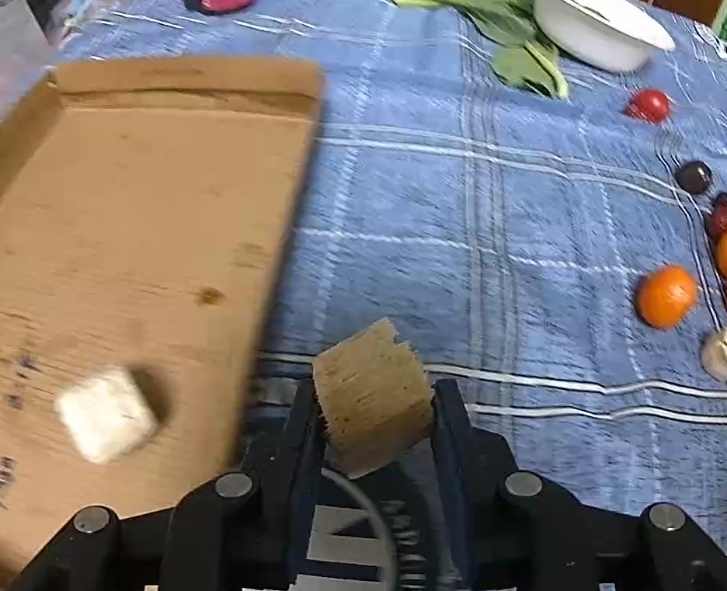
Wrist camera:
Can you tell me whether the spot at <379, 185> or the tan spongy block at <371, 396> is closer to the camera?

The tan spongy block at <371, 396>

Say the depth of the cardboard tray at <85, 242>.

21.8 cm

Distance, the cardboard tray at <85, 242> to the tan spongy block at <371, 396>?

19.1 cm

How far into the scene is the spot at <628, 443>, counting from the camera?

18.1 cm

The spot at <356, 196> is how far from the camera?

24.9 cm

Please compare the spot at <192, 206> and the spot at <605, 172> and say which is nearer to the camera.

The spot at <192, 206>

